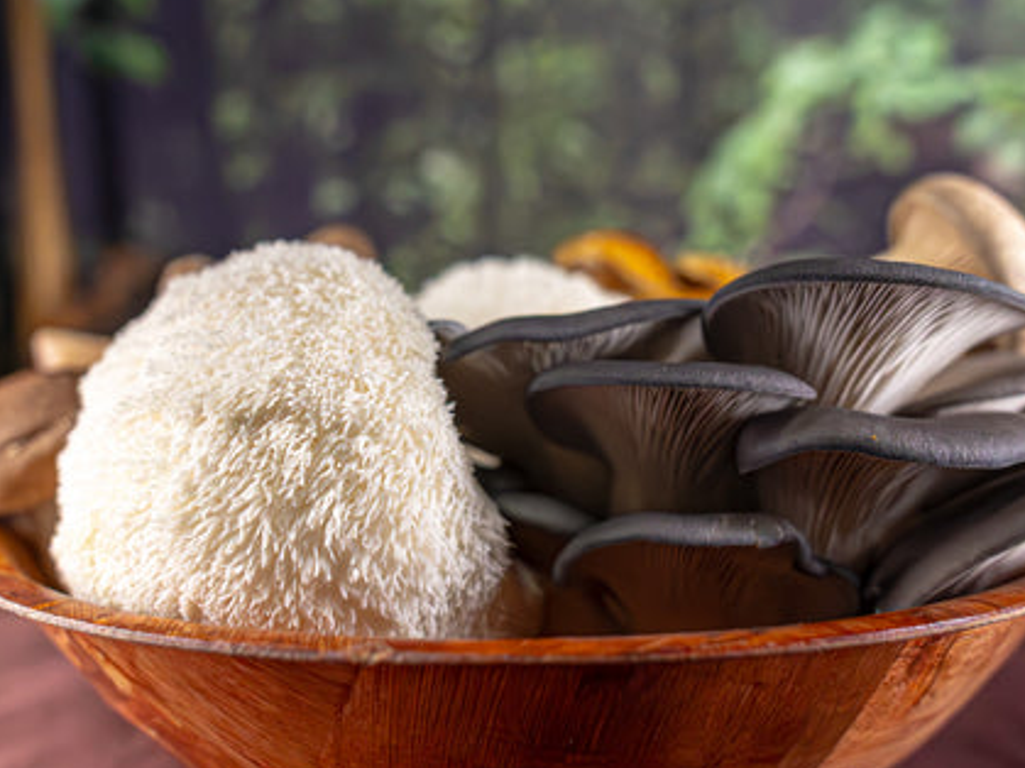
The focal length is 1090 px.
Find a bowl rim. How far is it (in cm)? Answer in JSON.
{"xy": [1011, 600], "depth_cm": 21.6}
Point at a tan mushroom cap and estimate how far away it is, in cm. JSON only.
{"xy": [972, 240], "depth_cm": 28.8}
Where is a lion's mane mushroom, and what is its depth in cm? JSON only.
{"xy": [277, 458], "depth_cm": 22.6}
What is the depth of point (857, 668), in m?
0.208
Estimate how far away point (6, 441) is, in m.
0.297
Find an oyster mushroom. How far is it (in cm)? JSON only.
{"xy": [862, 324], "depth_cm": 24.0}
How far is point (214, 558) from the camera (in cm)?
22.5
